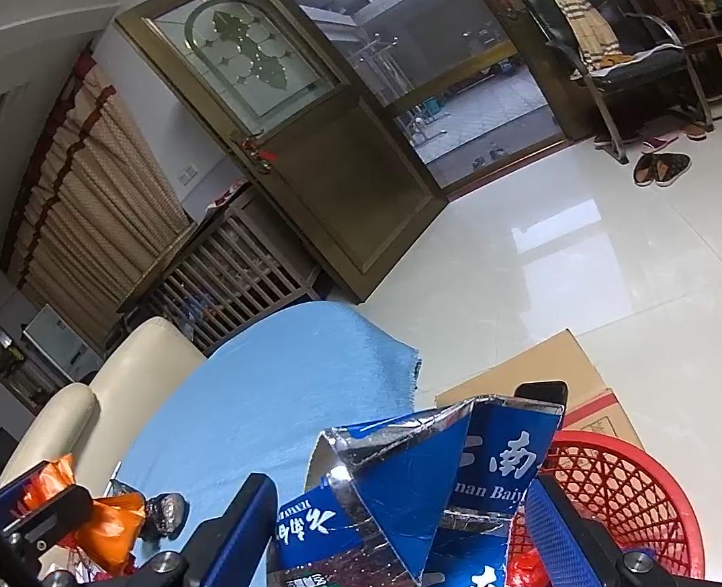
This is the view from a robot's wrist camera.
the depth at the basket seen at 652,499? Reply in plain English. -> The photo places the basket seen at 652,499 at a depth of 206 millimetres.
How far is the surface at 371,387 from where the picture was taken? Reply in plain English. -> Relative to the camera, the surface at 371,387 sits at a depth of 400 millimetres.
Tell me how far into the scene the surface at 691,228 sits, measured from the camera. Reply in plain English. -> Along the camera's viewing axis, the surface at 691,228 is 1058 millimetres out.
Do you think the surface at 303,538 or the surface at 342,203 is closer to the camera? Reply in plain English. -> Of the surface at 342,203 and the surface at 303,538, the one nearer the lens is the surface at 303,538.
